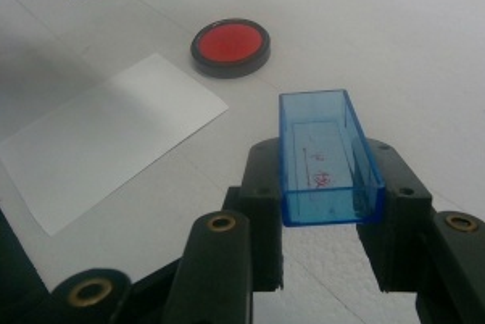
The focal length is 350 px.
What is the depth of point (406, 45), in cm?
30.9
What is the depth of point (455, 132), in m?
0.248
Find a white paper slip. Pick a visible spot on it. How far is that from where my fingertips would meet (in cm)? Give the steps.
Where the fingertips would meet: pixel (315, 168), depth: about 11.2 cm
White paper slip: pixel (81, 152), depth: about 25.2 cm
Forward = object depth - fingertip depth = 25.2 - 11.2 = 14.0 cm
Right of the fingertips: about -15.8 cm
Down from the fingertips: about -0.3 cm
Distance = sqrt(forward^2 + right^2 + down^2) = sqrt(14.0^2 + (-15.8)^2 + (-0.3)^2) = 21.1 cm
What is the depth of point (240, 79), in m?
0.292
